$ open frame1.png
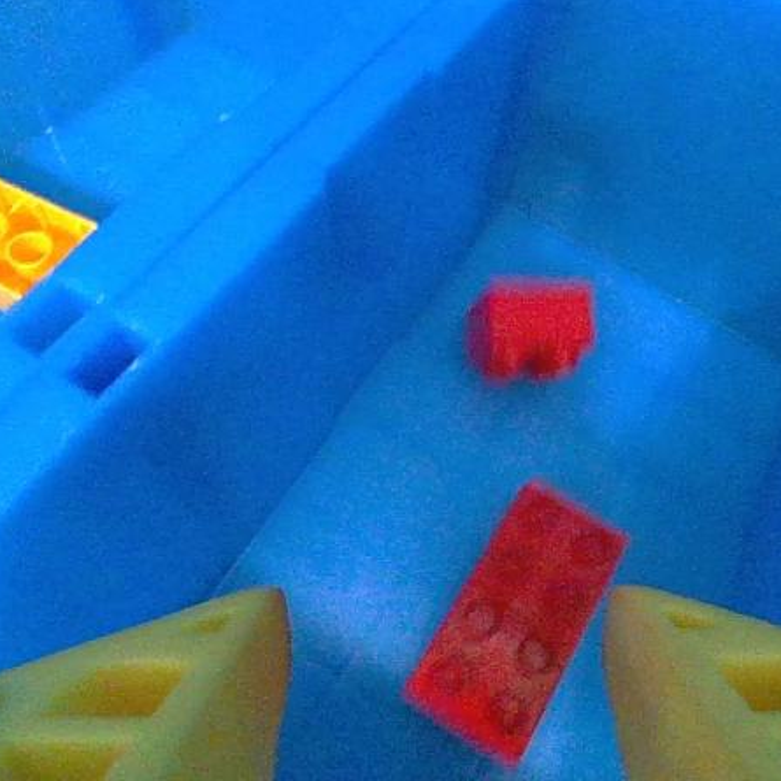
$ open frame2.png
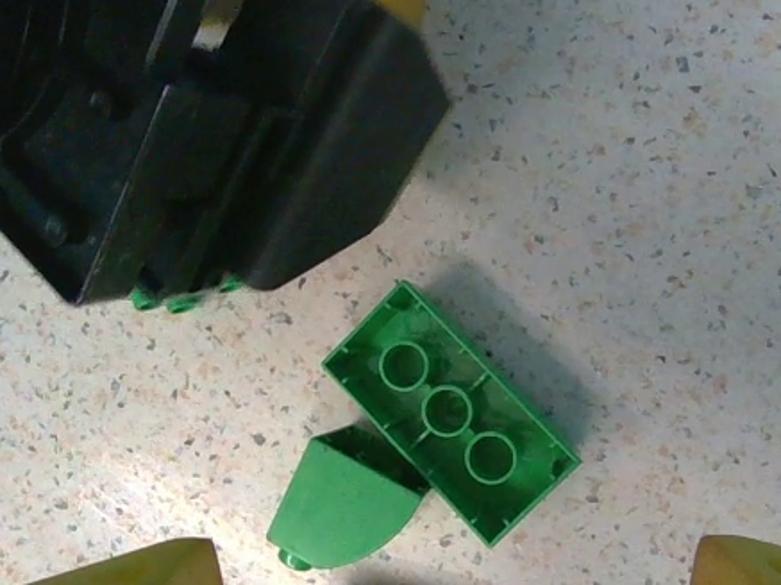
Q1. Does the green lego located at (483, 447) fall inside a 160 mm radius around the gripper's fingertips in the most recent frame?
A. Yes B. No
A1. A

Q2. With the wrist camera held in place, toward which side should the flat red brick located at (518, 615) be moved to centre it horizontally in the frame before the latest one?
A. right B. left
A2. B

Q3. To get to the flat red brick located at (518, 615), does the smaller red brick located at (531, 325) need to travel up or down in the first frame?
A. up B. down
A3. B

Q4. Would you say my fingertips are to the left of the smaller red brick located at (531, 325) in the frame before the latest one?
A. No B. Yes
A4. B

